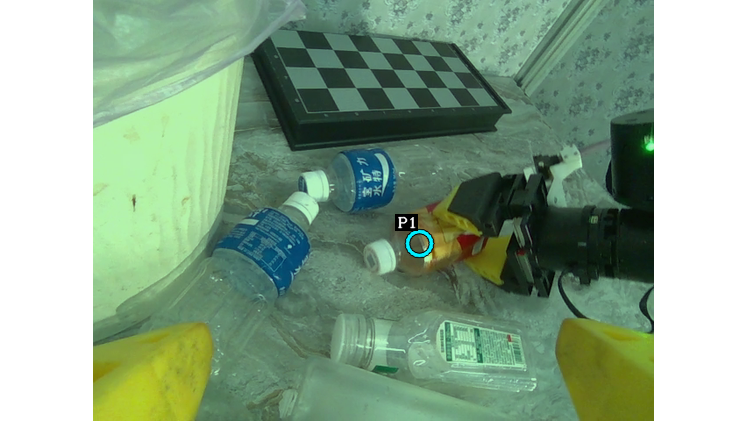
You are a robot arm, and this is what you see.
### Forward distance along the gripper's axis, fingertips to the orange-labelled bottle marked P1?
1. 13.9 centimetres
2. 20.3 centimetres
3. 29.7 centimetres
2.

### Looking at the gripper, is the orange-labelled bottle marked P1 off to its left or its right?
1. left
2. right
2.

